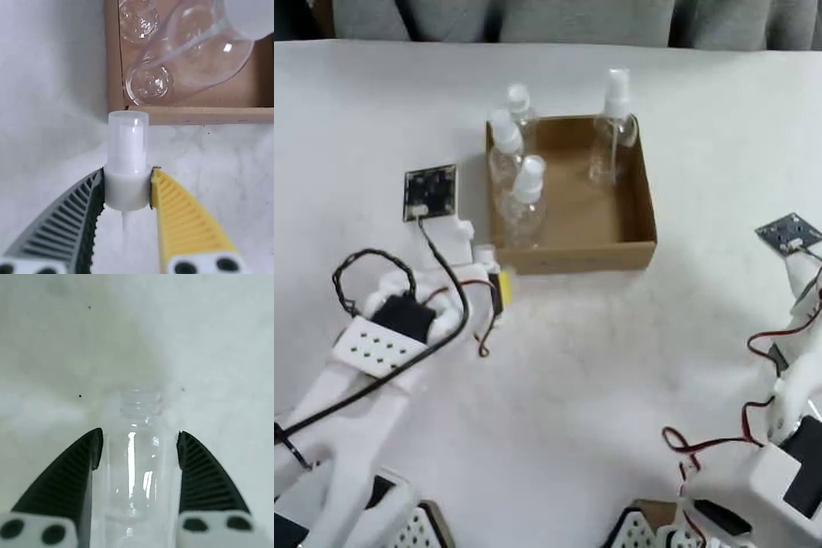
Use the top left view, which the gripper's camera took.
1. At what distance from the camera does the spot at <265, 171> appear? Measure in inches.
Looks like 9.0 inches.
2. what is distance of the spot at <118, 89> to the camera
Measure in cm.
I'd say 16.7 centimeters.
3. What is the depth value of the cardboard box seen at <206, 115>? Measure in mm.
It's about 164 millimeters away.
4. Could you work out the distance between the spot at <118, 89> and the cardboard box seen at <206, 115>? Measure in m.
About 0.059 meters apart.
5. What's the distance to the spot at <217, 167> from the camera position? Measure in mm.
The camera is 218 millimeters from the spot at <217, 167>.
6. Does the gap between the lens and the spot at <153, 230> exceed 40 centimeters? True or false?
false
